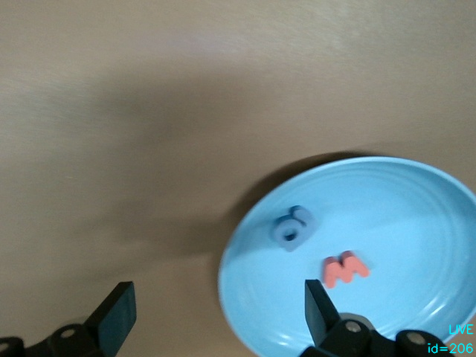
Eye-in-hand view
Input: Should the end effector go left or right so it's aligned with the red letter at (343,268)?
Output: Right.
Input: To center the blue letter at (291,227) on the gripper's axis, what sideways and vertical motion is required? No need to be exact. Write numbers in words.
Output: Right: two inches, up: one inch.
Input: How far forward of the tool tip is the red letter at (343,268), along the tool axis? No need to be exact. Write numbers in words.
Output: Two inches.
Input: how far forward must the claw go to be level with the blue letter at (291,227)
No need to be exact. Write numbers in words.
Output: Two inches.
